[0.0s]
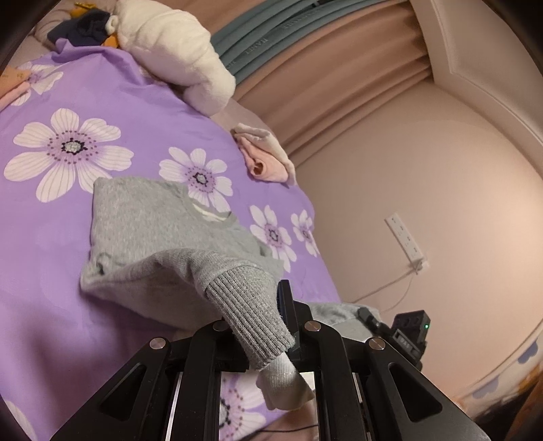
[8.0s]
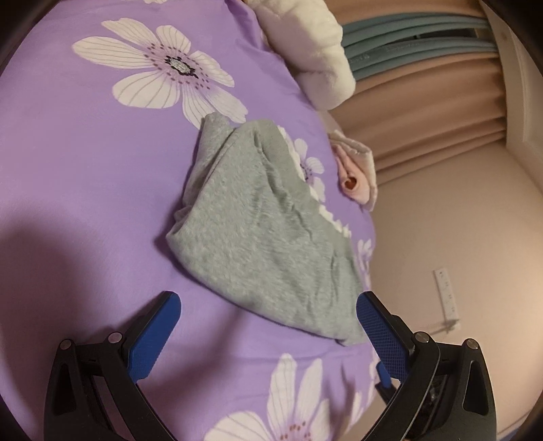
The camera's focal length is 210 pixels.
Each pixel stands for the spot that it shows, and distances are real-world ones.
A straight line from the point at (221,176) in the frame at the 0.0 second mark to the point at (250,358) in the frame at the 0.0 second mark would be 0.568 meters long.
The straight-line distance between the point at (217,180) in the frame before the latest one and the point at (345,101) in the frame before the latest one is 1.418 meters.
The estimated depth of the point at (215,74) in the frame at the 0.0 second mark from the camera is 0.431 meters.
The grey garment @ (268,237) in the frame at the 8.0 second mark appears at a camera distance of 0.194 meters.
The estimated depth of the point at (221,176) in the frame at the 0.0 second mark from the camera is 0.580 meters.
